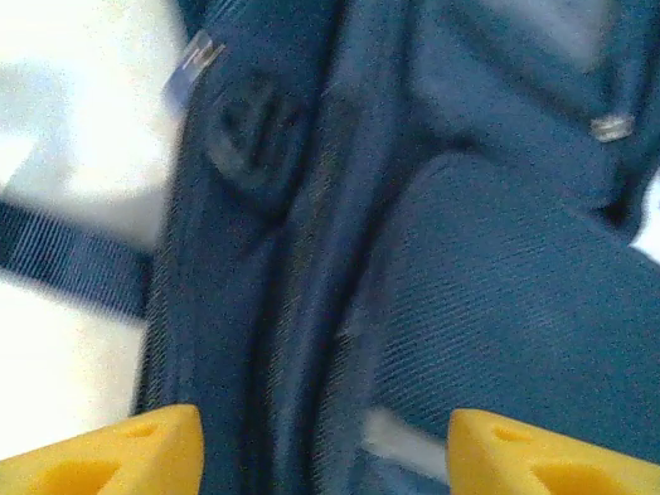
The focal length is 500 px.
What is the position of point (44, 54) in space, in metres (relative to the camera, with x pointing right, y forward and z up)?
(-0.096, 0.165, 0.065)

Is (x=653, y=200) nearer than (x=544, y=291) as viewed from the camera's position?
No

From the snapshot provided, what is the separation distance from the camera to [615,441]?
0.178m

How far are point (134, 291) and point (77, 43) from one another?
89mm

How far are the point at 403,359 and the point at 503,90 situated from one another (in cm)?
11.5

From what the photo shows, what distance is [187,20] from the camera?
18.8 centimetres

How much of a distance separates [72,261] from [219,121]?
67 mm

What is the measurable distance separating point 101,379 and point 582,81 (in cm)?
22.6

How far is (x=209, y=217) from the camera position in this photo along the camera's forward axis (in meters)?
0.138

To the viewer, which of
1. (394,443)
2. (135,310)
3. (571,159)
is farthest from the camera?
(571,159)

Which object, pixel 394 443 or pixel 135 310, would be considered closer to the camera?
pixel 394 443

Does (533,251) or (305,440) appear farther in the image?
(533,251)

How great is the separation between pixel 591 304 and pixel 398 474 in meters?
0.106

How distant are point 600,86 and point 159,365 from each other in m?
0.216

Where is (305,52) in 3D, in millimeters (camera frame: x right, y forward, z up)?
(-8, 156, 62)

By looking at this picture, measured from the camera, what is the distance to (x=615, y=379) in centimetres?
18.4

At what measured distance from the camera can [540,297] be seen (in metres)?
0.173

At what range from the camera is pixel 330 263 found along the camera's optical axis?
142 mm

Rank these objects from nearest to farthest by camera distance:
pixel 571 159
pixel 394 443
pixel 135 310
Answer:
pixel 394 443
pixel 135 310
pixel 571 159

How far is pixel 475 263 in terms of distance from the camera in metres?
0.161

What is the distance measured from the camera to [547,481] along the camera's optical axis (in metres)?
0.072

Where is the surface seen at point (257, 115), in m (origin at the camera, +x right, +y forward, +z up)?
(-0.021, 0.144, 0.038)

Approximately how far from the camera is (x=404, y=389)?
13.6cm
